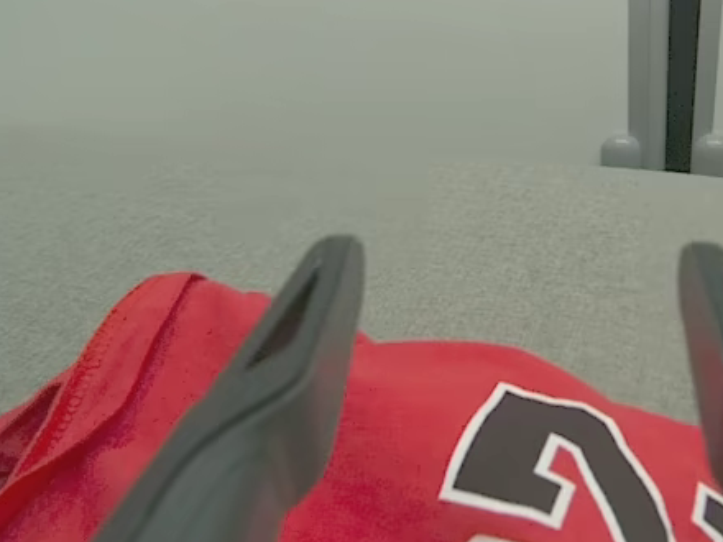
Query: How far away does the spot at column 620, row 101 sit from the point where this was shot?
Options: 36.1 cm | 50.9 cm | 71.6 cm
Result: 71.6 cm
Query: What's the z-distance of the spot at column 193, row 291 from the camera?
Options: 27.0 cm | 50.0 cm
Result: 27.0 cm
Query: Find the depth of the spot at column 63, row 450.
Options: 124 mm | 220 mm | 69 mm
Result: 220 mm
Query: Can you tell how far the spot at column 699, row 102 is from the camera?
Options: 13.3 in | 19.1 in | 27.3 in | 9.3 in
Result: 27.3 in
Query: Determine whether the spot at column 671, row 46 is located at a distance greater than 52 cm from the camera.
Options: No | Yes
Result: Yes
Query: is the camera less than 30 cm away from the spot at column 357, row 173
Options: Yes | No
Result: No
